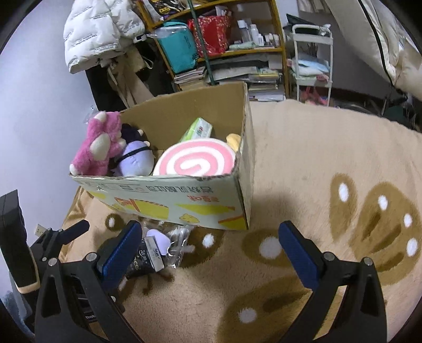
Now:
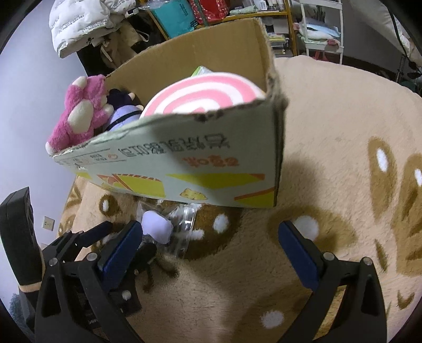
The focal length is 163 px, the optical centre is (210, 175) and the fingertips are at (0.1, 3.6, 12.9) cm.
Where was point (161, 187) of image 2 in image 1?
[166, 212]
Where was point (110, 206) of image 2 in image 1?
[116, 223]
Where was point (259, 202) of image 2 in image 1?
[235, 225]
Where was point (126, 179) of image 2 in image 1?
[140, 204]
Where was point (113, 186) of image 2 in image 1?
[123, 207]
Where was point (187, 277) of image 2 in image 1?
[181, 281]
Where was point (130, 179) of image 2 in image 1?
[144, 204]
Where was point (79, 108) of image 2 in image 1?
[100, 140]
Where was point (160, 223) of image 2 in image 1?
[162, 239]
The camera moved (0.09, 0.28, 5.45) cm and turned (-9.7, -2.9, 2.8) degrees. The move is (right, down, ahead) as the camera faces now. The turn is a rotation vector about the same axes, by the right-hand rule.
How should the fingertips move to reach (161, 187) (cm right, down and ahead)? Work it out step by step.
In image 1: (166, 212)
Lens distortion: too large to triangulate
Depth ≈ 12.1 cm
Right of the camera = (x − centre x) × depth ÷ focal length = (161 − 210) × 12.1 ÷ 163 = -3.6 cm
Down from the camera = (y − centre y) × depth ÷ focal length = (187 − 175) × 12.1 ÷ 163 = 0.9 cm
From the fingertips = (right, down, depth) − fingertips = (-3.6, 0.9, 12.1) − (0.1, 3.6, 12.9) = (-3.7, -2.7, -0.8) cm
Between the fingers? no
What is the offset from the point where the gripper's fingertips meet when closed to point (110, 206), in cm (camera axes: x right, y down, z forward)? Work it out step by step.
In image 1: (116, 223)
Lens distortion: noticeable, but triangulation still works here
Without the rotation = (116, 223) rotated by (9.7, 2.9, -2.8) degrees = (131, 197)
Parallax in x = 131 − 110 = 21 px
Pixels from centre = 131 − 210 = -79 px
Depth = (focal length × move right − pixels from centre × move ahead) ÷ parallax = (163 × 0.09 − (-79) × 5.45) ÷ 21 = (14.67 − (-430.55)) ÷ 21 = 445.22 ÷ 21 = 21.2 cm
Right of the camera ≈ -15.2 cm
Down from the camera ≈ 4.7 cm
From the fingertips = (right, down, depth) − fingertips = (-15.2, 4.7, 21.2) − (0.1, 3.6, 12.9) = (-15.3, 1.1, 8.3) cm
Between the fingers? no
